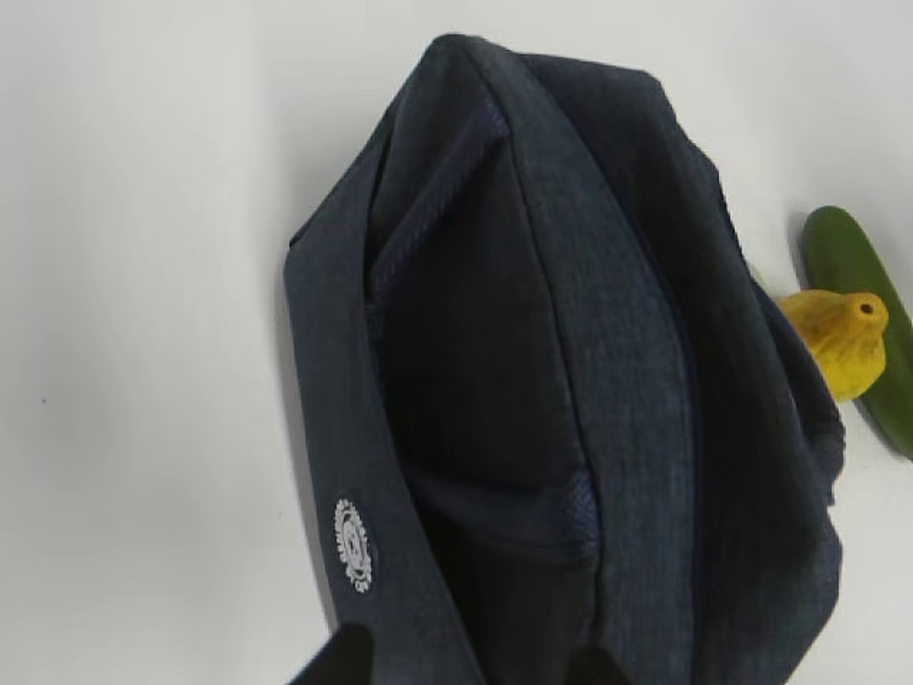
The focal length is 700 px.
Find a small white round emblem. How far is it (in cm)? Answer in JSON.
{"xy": [350, 528], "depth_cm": 26.7}
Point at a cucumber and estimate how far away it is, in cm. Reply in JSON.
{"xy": [838, 253], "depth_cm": 47.0}
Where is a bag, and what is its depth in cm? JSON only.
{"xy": [575, 431], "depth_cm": 17.5}
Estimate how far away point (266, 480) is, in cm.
32.0
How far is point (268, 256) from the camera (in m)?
0.363
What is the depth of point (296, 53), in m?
0.419
